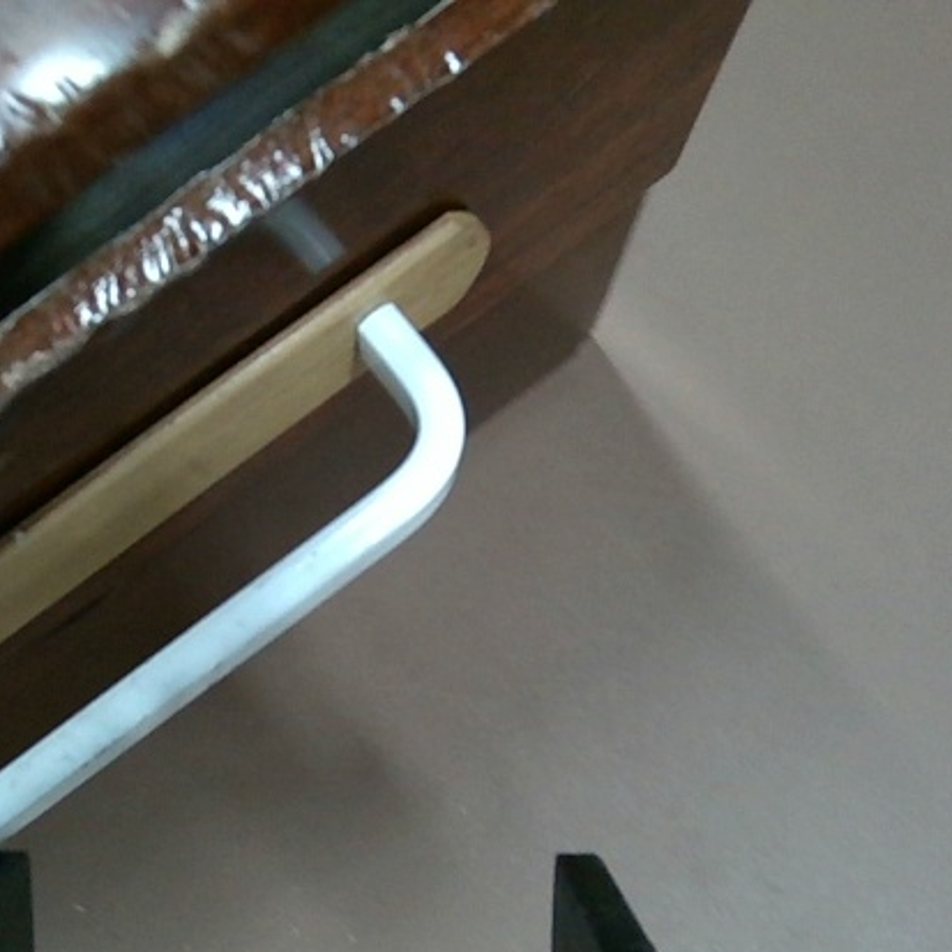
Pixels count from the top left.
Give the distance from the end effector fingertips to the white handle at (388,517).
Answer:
~7.5 cm.
